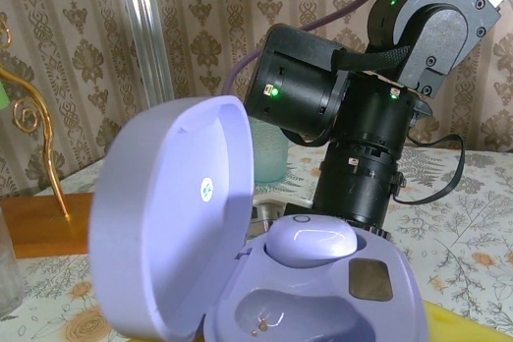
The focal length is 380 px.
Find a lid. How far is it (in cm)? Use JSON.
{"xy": [173, 205], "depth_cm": 7.2}
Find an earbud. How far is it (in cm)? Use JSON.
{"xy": [302, 242], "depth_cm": 8.3}
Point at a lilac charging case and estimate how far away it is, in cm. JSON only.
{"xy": [319, 326], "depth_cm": 6.9}
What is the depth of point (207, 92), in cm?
80.2
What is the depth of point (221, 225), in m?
0.10
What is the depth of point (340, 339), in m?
0.07
